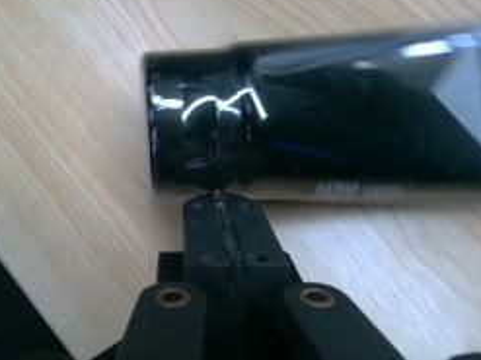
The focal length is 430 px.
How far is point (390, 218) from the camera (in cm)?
12.7
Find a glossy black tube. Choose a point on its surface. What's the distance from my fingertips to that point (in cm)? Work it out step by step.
Where the fingertips would meet: pixel (215, 228), depth ≈ 11.2 cm
Glossy black tube: pixel (382, 113), depth ≈ 10.7 cm
Ahead = object depth - fingertip depth = 10.7 - 11.2 = -0.5 cm
Right of the fingertips ≈ 4.2 cm
Down from the fingertips ≈ -2.9 cm
Distance = √(ahead² + right² + down²) = √((-0.5)² + 4.2² + (-2.9)²) = 5.1 cm
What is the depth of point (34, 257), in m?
0.132
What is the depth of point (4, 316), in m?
0.130
